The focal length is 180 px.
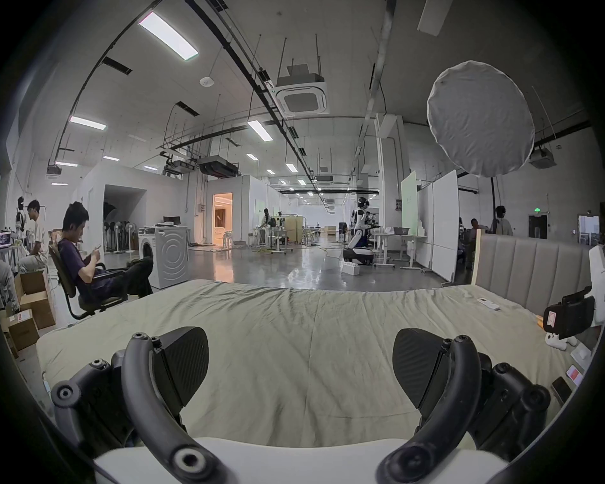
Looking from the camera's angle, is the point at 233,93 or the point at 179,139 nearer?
the point at 233,93

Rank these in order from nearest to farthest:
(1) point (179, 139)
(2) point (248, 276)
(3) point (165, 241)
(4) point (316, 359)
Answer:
(4) point (316, 359), (3) point (165, 241), (2) point (248, 276), (1) point (179, 139)

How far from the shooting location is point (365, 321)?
0.63 m

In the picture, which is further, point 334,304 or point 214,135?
point 214,135

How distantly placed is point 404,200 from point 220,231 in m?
6.79

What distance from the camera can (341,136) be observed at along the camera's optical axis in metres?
6.32

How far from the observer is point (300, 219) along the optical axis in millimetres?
7279

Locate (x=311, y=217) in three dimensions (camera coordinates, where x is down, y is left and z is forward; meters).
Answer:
(-1.048, -0.369, 7.588)

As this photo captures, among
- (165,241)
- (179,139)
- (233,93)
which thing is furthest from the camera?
(179,139)

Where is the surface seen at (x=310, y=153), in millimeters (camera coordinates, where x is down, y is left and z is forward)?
(-4029, -357, 7630)

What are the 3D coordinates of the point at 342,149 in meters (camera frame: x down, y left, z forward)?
(-4.021, -1.739, 7.130)

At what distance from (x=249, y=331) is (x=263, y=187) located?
7895mm

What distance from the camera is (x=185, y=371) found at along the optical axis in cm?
6.4

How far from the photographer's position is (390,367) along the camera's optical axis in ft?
1.19

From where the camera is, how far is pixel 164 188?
5614mm

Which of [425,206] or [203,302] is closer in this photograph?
[203,302]

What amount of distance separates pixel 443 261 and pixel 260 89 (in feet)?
15.05

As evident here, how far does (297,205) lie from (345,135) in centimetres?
357.3

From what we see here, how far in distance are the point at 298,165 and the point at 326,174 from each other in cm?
132.9

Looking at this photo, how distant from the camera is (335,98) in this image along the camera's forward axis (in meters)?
4.50

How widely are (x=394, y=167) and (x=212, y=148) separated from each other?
704.7 centimetres

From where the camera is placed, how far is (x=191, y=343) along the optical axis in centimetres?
7.9

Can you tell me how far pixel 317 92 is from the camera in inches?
97.90
